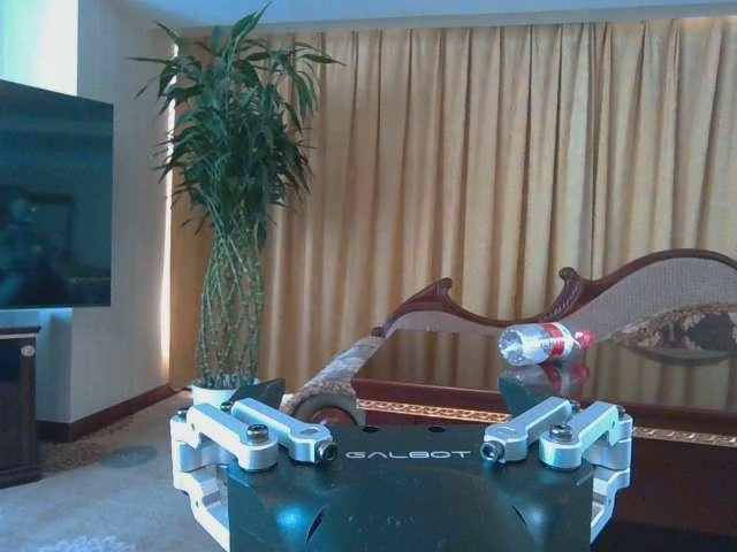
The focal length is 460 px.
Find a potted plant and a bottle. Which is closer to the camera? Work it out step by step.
Potted plant: pixel (244, 94), depth ≈ 206.8 cm
Bottle: pixel (525, 344), depth ≈ 69.3 cm
Compare the depths: 69.3 < 206.8
Closer to the camera: bottle
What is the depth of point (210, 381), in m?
2.201
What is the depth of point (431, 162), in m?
2.687
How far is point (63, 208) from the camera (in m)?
1.982
